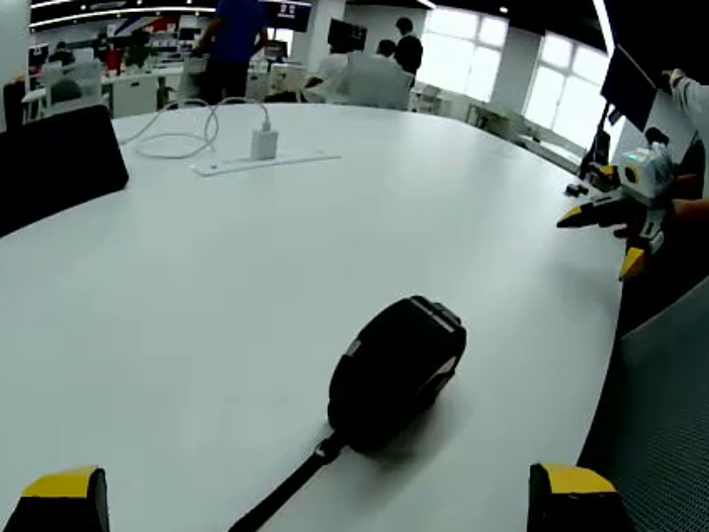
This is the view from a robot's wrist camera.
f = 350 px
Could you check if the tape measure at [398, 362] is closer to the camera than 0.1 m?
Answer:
No
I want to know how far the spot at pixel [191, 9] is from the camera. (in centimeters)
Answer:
The range from the camera to the spot at pixel [191, 9] is 446.6 cm.
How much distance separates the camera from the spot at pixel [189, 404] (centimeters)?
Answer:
The range from the camera to the spot at pixel [189, 404] is 19.9 cm.
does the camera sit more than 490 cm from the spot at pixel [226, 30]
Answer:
No
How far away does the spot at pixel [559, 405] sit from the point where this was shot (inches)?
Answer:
In camera coordinates, the spot at pixel [559, 405] has a depth of 10.3 in.
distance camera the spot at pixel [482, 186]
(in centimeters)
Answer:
From where the picture was taken, the spot at pixel [482, 186] is about 75.8 cm away.
